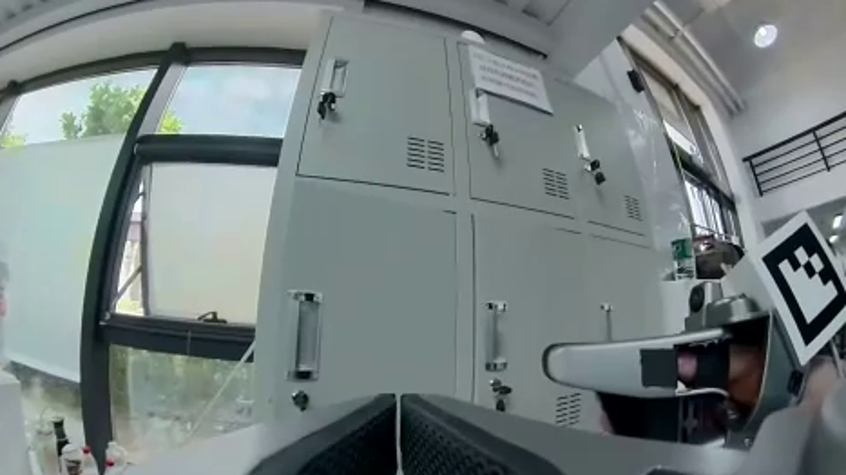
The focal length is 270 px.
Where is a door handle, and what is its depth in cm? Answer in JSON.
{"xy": [307, 303], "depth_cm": 33.5}
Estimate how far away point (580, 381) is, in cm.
13.6
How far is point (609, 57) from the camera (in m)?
1.611
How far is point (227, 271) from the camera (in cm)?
110.6
